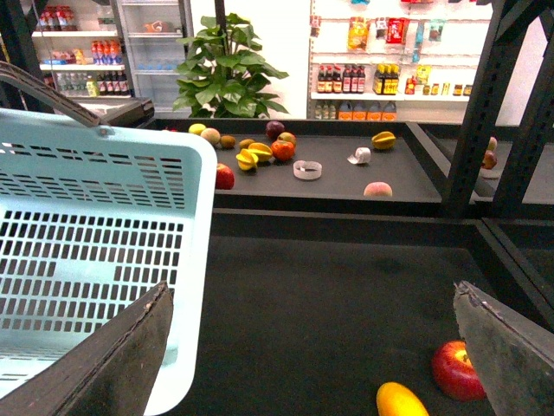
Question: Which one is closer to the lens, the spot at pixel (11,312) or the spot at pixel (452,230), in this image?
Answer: spot at pixel (11,312)

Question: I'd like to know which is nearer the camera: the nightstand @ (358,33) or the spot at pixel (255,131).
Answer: No nightstand in this image.

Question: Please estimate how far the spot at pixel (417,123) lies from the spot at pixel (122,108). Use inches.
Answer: 49.9

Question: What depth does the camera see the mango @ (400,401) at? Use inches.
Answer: 18.2

